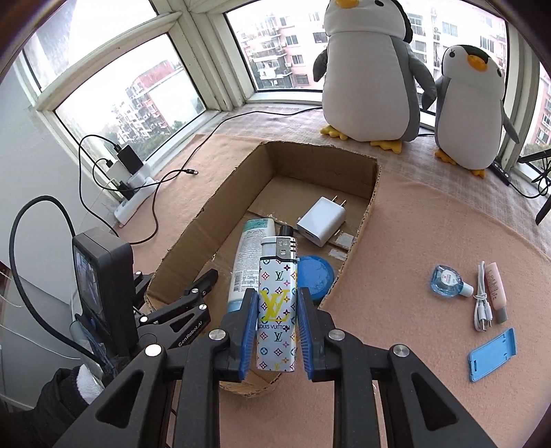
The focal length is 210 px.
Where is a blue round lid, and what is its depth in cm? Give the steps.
Location: (316, 276)
Edge pixels: (315, 301), (316, 256)
Apparent size = sqrt((316 - 315)^2 + (301 - 256)^2) = 45 px
True size: about 4.6 cm
Depth = focal length * true size / apparent size = 210 * 4.6 / 45 = 21.5 cm
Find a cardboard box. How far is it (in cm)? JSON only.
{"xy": [282, 177], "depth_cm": 31.0}
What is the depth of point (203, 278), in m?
0.222
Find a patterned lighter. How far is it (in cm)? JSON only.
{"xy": [276, 338], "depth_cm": 11.0}
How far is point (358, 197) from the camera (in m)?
0.256
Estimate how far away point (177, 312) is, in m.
0.177
